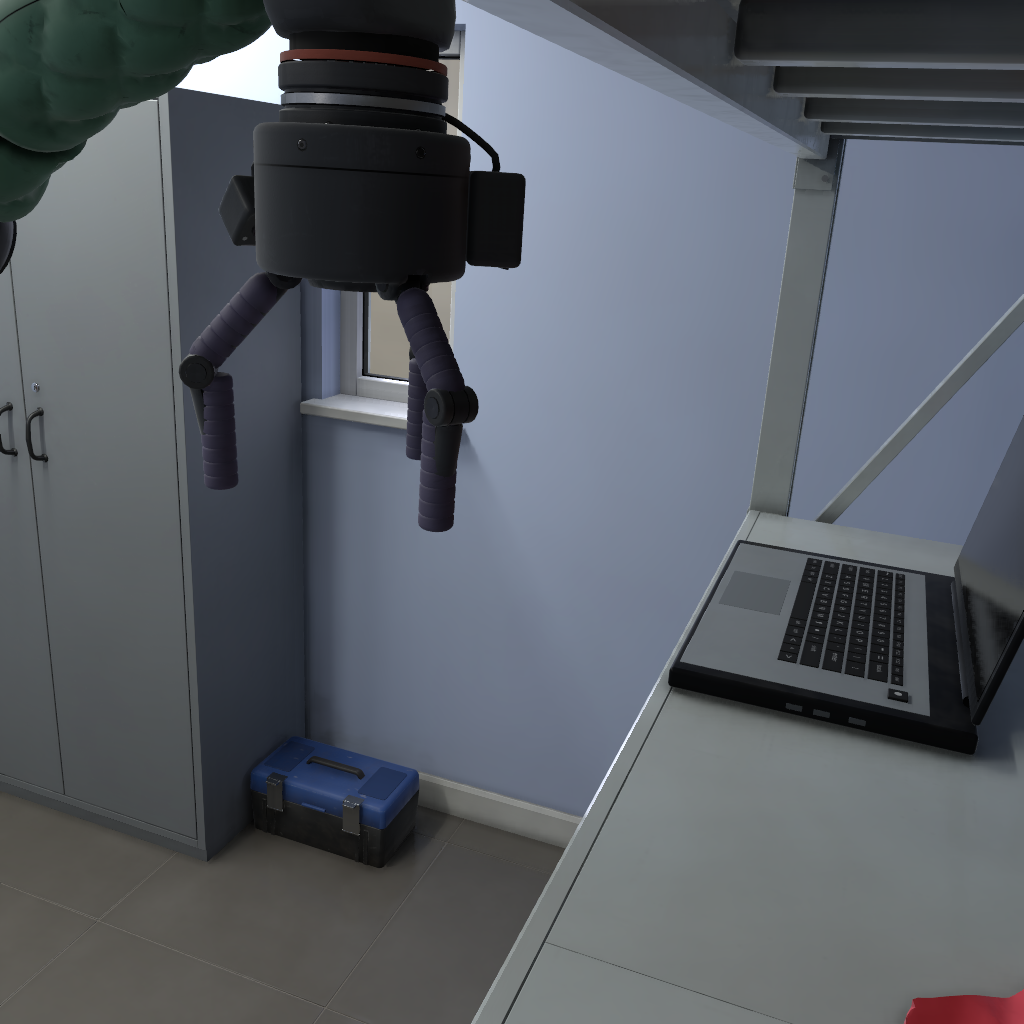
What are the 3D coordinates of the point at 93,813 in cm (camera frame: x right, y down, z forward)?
(-109.9, 79.2, 256.5)

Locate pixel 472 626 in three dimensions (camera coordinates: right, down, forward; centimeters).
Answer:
(-10.2, 29.5, 251.9)

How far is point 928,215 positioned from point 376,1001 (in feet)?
6.409

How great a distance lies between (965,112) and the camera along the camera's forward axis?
834 millimetres

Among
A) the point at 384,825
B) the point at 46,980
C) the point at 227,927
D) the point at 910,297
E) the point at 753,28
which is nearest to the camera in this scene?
the point at 753,28

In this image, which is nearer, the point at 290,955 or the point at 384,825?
the point at 290,955

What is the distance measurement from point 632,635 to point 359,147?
6.861 ft

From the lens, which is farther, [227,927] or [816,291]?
[227,927]

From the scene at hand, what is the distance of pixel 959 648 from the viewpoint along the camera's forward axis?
889 millimetres

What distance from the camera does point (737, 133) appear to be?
1.965 metres

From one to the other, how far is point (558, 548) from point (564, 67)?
1.070 meters

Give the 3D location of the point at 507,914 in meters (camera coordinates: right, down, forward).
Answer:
(-0.011, 0.965, 2.342)

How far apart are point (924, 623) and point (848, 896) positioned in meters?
0.425

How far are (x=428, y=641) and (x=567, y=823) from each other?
1.970 ft

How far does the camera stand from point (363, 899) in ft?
7.751

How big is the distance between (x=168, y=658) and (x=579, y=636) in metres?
0.983

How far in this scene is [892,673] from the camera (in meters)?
0.850

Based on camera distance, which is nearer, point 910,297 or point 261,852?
point 910,297

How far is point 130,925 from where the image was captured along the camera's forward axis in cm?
223.9

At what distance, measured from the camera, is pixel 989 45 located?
489 millimetres

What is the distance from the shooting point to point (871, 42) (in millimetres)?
508

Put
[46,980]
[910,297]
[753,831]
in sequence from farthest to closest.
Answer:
[46,980] > [910,297] > [753,831]

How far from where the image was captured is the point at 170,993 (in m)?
2.061
